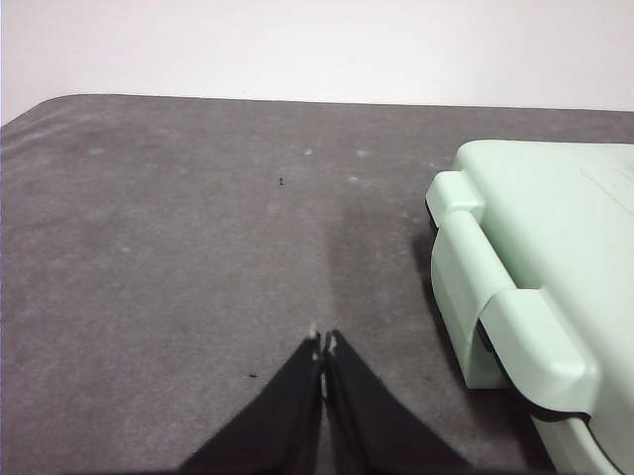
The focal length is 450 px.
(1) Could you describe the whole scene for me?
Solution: A dark, mottled grey-brown surface fills most of the view, with a plain white background behind it. On the right is part of a pale mint-green object with rounded edges and a handle-like piece along its side. The dark tips of a gripper reach in from the bottom centre.
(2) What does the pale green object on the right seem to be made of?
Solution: It seems to be made of smooth, hard plastic.
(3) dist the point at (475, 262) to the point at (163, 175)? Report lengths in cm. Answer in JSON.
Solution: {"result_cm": 33.4}
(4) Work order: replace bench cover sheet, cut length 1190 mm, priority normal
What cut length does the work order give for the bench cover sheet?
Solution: 1190 mm
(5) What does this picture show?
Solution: It shows a mostly bare dark surface with a pale green, rounded plastic-looking object at the right and dark gripper fingers at the bottom.
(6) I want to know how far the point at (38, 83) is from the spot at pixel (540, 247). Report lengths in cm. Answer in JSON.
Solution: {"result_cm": 70.5}
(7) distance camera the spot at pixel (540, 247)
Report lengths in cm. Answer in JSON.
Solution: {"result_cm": 21.9}
